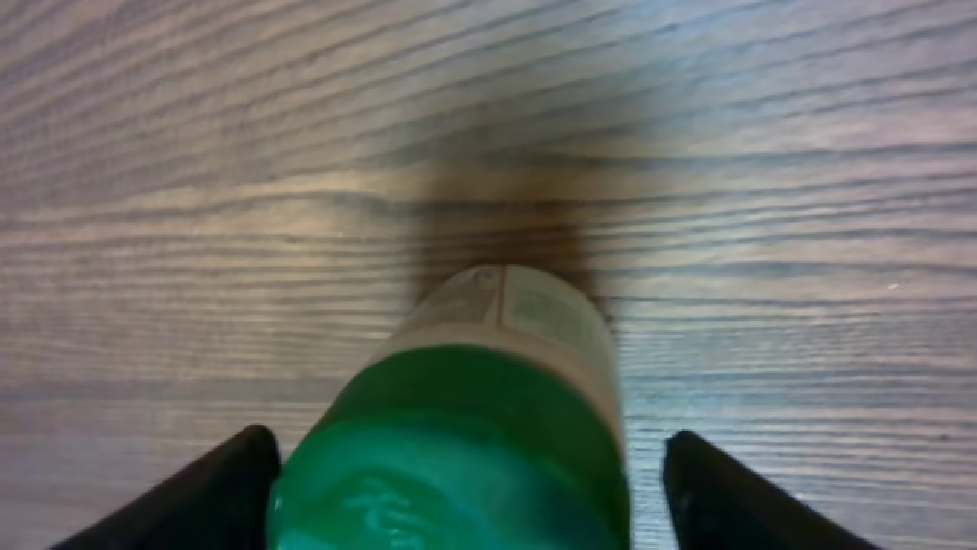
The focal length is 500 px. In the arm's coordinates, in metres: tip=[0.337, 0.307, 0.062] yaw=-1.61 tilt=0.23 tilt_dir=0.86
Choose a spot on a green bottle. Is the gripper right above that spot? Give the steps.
Green bottle: at (473, 443)
Going straight down, the gripper lands at: (523, 322)
Offset right in the image ≈ 0.002 m
Offset up in the image ≈ 0.018 m (measured parallel to the ground, though from here the point appears below the landing spot)
Image right, in the arm's axes = (cos(yaw), sin(yaw)) = (cos(-1.61), sin(-1.61)) = (-0.039, -0.999)
Image up, in the arm's axes = (-sin(yaw), cos(yaw)) = (0.999, -0.039)
Move = offset right × image right + offset up × image up = 0.002 × (-0.039, -0.999) + 0.018 × (0.999, -0.039) = (0.018, -0.003) m
Goal = tip + move = (0.337, 0.307) + (0.018, -0.003) = (0.355, 0.304) m
Length of the move = √(0.018² + (-0.003)²) = 0.018 m
Lined up (within 0.02 m)? 0.018 < 0.02, so yes
